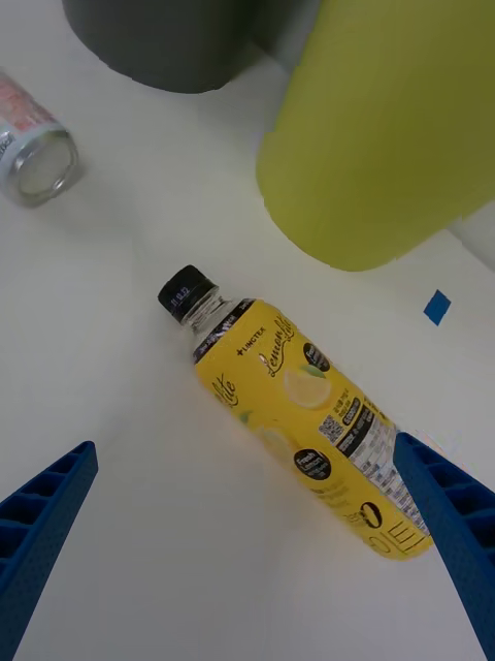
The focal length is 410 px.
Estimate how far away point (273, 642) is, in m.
0.223
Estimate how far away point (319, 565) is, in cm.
24.8
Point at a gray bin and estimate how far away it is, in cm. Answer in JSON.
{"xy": [165, 41], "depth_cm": 30.5}
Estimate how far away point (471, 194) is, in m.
0.255
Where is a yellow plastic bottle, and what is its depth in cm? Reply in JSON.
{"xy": [309, 423], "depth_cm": 21.4}
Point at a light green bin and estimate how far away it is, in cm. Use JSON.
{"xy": [381, 145], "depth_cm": 23.7}
